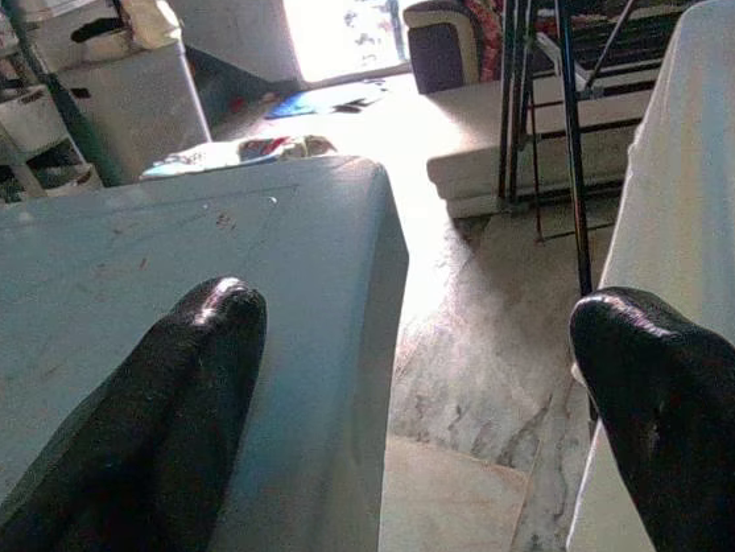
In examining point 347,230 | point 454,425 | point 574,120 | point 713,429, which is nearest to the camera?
point 713,429

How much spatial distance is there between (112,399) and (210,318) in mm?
19

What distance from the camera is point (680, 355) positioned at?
68mm

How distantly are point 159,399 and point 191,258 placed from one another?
0.334ft

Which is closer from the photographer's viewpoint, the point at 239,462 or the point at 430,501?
the point at 239,462

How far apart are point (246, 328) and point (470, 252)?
1.319m

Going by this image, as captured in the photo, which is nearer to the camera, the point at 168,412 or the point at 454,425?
the point at 168,412

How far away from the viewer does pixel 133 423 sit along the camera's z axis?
0.200ft

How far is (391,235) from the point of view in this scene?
6.68 inches

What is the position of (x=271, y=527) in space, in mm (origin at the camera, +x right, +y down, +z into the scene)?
(-14, 38, 80)

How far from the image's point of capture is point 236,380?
3.32 inches

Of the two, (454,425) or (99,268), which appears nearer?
(99,268)

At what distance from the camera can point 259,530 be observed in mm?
80

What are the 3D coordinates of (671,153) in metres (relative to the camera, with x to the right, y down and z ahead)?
(0.208, -0.084, 0.358)

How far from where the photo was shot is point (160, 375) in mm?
67

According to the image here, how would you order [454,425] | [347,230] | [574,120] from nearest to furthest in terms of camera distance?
1. [347,230]
2. [574,120]
3. [454,425]

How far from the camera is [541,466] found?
848mm

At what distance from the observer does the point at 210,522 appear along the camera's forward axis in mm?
72

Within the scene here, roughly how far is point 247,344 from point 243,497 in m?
0.024

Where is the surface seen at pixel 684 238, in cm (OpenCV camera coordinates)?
(21.5, -2.6, 35.3)

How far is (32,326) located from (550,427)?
895mm

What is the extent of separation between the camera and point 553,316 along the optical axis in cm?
112.9
